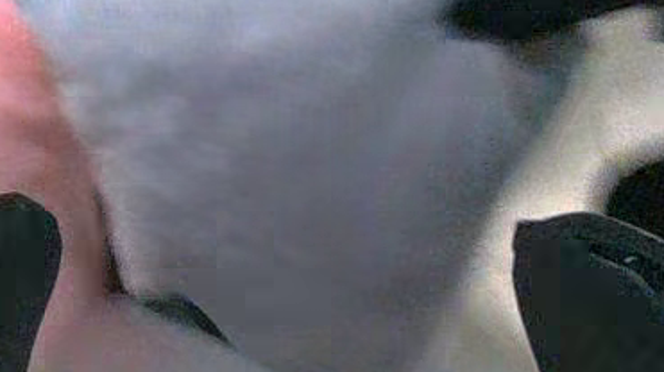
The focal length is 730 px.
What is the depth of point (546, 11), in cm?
31.1
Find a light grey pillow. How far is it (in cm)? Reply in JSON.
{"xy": [301, 142], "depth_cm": 37.1}
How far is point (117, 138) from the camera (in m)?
0.37
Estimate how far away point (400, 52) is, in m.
0.35
